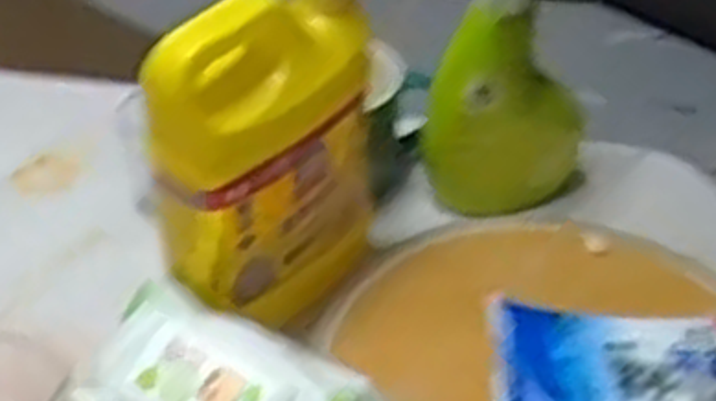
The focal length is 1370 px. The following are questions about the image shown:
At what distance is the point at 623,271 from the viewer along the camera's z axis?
0.897 m

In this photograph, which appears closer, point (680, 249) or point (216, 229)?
point (216, 229)

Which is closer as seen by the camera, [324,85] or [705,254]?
[324,85]

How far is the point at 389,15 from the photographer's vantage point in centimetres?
252.4

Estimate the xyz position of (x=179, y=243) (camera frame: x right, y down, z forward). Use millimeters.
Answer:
(-105, 25, 804)

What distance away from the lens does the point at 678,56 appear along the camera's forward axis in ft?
7.589

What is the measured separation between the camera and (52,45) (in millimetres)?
1674

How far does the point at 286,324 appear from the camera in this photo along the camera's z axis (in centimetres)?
91.8

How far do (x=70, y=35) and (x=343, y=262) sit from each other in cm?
88.3

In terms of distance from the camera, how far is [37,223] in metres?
0.958

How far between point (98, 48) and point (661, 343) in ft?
3.454

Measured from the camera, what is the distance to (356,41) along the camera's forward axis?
31.17 inches

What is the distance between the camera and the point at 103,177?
3.173 ft

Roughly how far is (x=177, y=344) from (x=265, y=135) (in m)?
0.128

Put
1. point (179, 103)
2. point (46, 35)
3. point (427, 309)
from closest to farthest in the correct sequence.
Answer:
point (179, 103)
point (427, 309)
point (46, 35)

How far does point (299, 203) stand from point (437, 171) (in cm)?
18.6

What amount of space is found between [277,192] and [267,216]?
1.5cm

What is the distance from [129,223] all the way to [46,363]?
182 millimetres

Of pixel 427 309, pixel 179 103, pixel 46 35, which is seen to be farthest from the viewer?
pixel 46 35

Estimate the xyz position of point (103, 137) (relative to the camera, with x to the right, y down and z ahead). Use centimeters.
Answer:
(-18.3, -4.6, 98.2)

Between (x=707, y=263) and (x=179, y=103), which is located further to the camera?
(x=707, y=263)

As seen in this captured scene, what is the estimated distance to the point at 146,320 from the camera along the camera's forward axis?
2.554 feet

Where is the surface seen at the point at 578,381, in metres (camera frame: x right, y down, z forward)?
(0.125, 0.103, 0.782)
